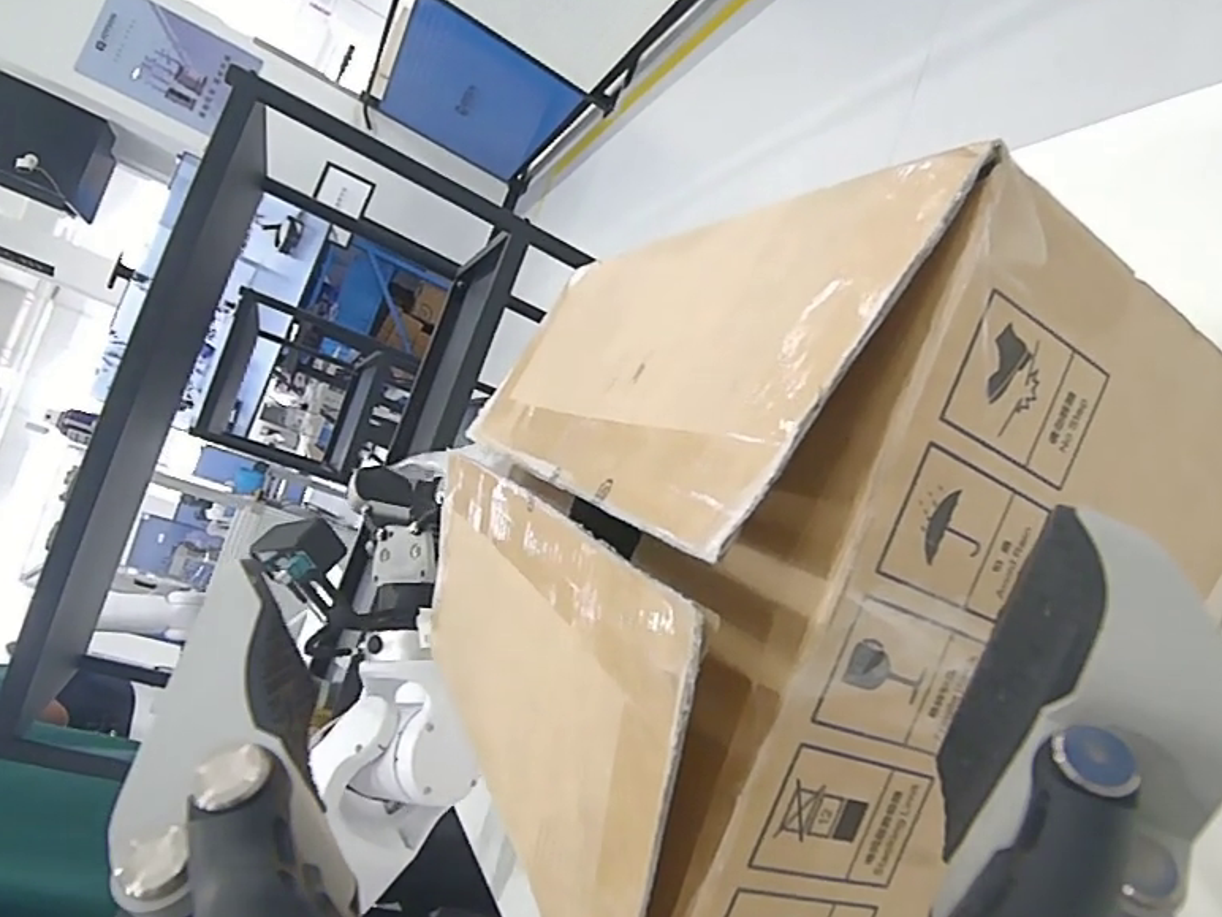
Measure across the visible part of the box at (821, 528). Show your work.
True size ≈ 24.3 cm
Opposite edges: (523, 860), (1089, 232)
Size in pixels = √((1089 - 523)² + (860 - 232)²) = 845 px
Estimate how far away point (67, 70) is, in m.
2.693
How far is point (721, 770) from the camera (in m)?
0.189
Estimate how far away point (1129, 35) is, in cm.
122.6
